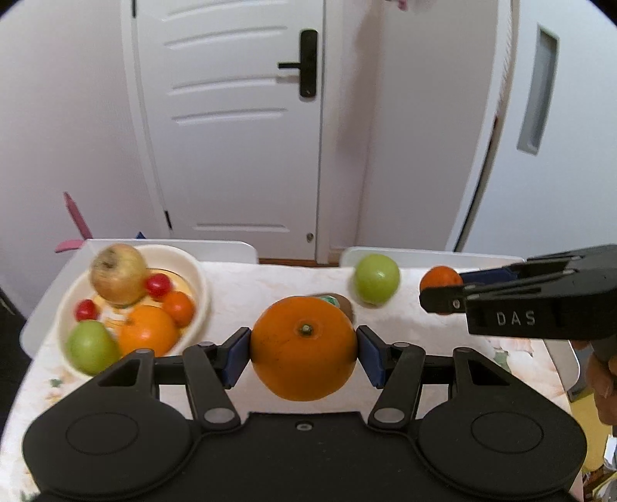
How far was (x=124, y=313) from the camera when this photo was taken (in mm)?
294

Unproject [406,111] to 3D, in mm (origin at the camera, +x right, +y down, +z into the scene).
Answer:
(243, -371, 585)

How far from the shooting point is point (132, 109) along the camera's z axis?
95.0 centimetres

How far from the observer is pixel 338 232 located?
4.571ft

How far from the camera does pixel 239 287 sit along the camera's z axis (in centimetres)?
33.8

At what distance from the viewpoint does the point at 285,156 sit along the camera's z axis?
3.722ft

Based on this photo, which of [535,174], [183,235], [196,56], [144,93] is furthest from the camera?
[183,235]

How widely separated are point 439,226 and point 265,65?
35.01 inches

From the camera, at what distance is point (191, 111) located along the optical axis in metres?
1.00

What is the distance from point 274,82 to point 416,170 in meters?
0.71

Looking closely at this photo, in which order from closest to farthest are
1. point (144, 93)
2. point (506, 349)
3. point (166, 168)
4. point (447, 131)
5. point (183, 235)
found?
point (506, 349), point (447, 131), point (144, 93), point (166, 168), point (183, 235)

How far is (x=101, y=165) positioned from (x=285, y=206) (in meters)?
0.83

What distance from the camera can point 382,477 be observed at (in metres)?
0.04

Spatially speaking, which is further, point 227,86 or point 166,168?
point 166,168

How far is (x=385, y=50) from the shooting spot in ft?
2.30

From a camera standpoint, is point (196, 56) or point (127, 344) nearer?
point (127, 344)

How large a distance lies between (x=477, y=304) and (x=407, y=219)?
54.5 cm

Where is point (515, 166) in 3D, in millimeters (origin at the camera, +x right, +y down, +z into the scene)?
(308, -147, 319)

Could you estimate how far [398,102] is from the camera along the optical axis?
2.093ft

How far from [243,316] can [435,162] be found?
415 millimetres

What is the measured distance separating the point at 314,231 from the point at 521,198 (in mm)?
1086

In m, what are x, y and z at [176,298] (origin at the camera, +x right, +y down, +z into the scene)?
(-0.133, 0.033, 0.276)

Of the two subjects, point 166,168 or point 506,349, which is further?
point 166,168
